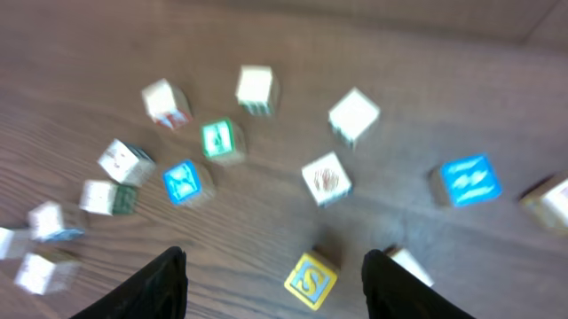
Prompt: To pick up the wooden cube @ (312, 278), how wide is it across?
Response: 3.0 cm

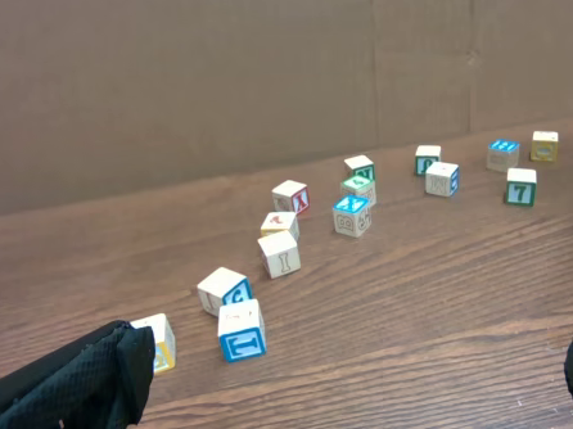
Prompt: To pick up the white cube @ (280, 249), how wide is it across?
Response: 3.1 cm

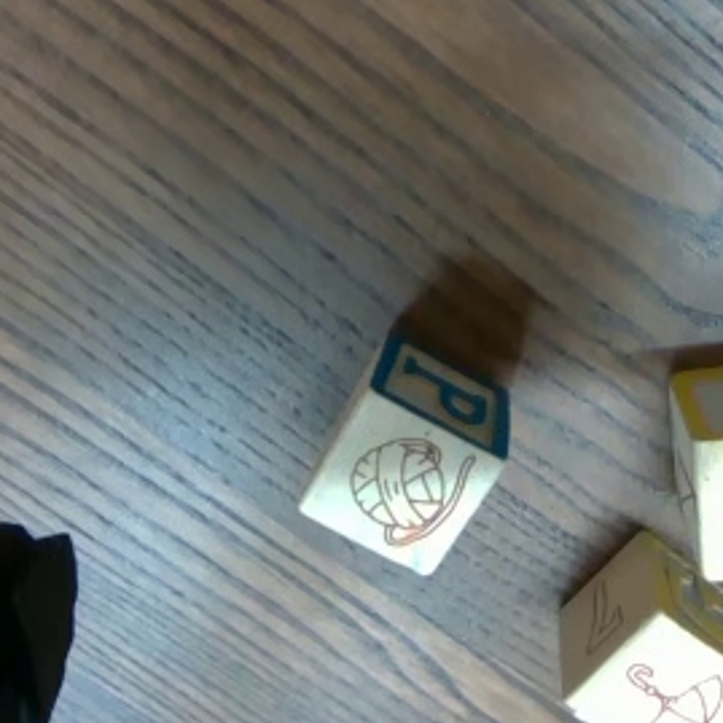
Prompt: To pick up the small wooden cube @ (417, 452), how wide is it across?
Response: 3.0 cm

